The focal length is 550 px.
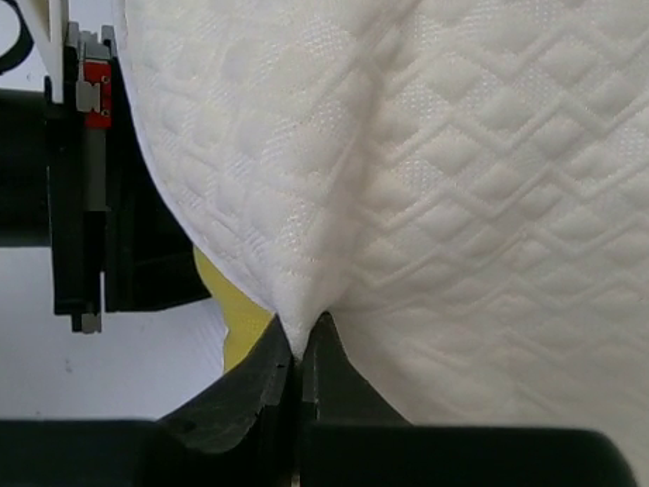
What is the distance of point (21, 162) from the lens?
18.3cm

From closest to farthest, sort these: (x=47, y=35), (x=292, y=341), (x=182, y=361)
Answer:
(x=292, y=341) → (x=47, y=35) → (x=182, y=361)

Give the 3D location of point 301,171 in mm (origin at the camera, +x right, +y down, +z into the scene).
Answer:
(-5, -15, 117)

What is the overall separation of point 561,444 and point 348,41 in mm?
98

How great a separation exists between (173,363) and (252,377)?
0.25 m

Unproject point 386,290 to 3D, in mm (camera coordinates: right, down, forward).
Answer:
(15, 11, 133)

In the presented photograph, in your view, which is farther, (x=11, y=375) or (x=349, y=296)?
(x=11, y=375)

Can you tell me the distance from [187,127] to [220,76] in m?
0.01

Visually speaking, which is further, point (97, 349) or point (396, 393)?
point (97, 349)

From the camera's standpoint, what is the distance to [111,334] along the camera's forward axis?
341mm

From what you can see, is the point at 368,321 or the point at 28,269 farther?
the point at 28,269

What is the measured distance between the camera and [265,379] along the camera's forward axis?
0.09 m

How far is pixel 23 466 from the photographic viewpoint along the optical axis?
0.03m

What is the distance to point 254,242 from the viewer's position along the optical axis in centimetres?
12.4

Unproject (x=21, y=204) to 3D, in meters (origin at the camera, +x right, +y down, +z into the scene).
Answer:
(-0.102, -0.013, 0.186)

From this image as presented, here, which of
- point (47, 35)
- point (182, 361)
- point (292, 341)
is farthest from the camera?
point (182, 361)

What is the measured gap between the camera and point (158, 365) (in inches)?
13.03

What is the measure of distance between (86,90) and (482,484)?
17.4 centimetres

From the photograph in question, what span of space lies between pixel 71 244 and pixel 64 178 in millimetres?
23

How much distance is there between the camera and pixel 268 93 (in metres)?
0.12

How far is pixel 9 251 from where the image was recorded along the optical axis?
365 millimetres

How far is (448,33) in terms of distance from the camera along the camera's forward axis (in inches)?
4.69

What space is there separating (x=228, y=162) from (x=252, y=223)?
0.01m
